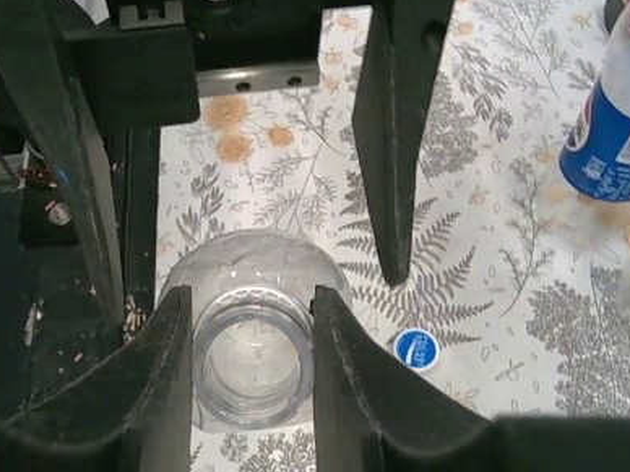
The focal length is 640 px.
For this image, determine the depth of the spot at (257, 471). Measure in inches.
15.4 in
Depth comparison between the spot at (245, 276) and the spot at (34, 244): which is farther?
The spot at (34, 244)
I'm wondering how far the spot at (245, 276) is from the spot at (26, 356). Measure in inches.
13.5 in
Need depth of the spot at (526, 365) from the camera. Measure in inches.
16.5 in
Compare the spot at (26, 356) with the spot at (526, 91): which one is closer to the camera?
The spot at (26, 356)
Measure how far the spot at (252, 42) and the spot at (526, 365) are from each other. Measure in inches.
11.4 in
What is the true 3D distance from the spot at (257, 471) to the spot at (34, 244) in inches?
9.5 in
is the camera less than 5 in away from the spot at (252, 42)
No
